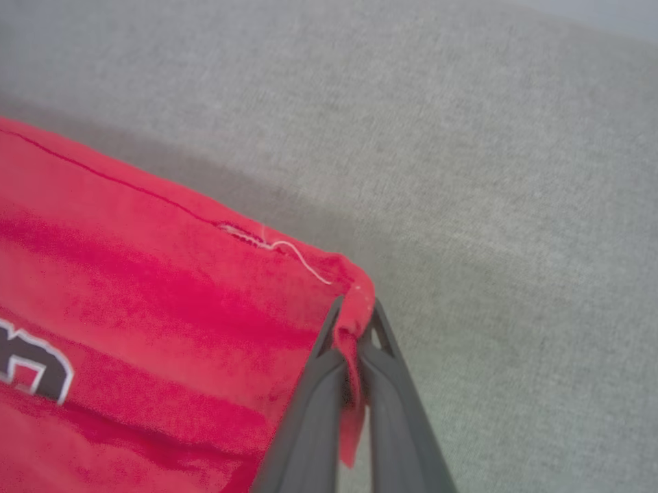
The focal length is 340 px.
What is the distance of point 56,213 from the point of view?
185mm

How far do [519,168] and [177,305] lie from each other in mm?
198

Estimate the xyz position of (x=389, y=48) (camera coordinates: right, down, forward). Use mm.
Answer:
(38, -126, 212)

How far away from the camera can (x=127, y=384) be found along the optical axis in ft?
0.549

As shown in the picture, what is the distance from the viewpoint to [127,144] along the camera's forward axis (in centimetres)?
20.5

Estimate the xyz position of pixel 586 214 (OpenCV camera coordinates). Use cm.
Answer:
(14.2, -1.8, 17.6)

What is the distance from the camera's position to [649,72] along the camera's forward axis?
0.666 ft

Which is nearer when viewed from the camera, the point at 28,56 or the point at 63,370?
the point at 63,370

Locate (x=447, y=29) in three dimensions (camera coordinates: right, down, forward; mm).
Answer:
(78, -145, 217)

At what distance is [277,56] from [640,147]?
0.752 ft

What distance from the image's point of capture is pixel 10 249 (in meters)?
0.186

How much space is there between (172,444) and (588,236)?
234 mm

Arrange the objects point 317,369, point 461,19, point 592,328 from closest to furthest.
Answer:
point 317,369, point 592,328, point 461,19

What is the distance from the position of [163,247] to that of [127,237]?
2.1 cm

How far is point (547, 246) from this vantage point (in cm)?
17.3

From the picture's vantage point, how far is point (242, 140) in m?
0.199

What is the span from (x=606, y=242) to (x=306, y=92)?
7.49 inches

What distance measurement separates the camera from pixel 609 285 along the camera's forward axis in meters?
0.167

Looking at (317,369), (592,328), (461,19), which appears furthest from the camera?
(461,19)

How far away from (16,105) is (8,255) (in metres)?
0.106

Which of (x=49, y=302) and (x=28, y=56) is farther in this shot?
(x=28, y=56)

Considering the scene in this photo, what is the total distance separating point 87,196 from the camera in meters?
0.184

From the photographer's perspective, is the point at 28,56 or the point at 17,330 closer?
the point at 17,330
